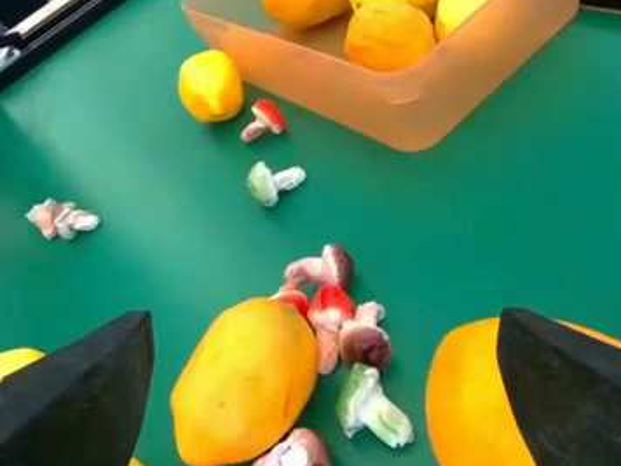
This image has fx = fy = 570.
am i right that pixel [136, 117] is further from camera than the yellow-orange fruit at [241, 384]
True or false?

True.

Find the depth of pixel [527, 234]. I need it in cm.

29.6 centimetres.

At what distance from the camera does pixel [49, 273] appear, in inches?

15.8 inches.

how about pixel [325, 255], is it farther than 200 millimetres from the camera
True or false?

True.

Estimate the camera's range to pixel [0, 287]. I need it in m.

0.411 metres.

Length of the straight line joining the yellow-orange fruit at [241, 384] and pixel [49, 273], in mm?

236 millimetres.

